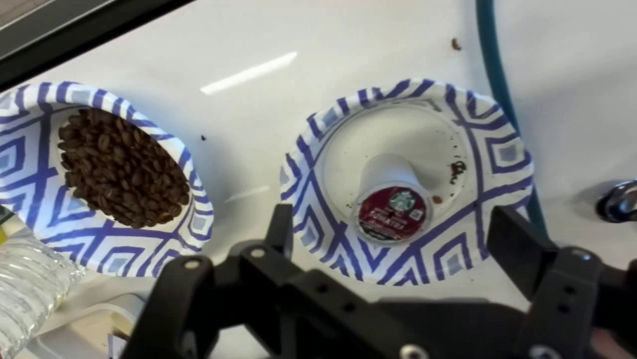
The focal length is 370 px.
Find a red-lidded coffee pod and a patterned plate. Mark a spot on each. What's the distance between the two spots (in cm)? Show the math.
Red-lidded coffee pod: pixel (392, 213), depth: about 21.7 cm
Patterned plate: pixel (423, 120), depth: about 23.2 cm
Difference across the image: about 6.2 cm
Depth difference = 23.2 - 21.7 = 1.5 cm
Straight-line distance = sqrt(difference across the image^2 + depth difference^2) = sqrt(6.2^2 + 1.5^2) = 6.4 cm
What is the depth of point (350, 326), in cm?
7.8
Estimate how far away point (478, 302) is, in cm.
9.7
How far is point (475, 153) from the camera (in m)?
0.23
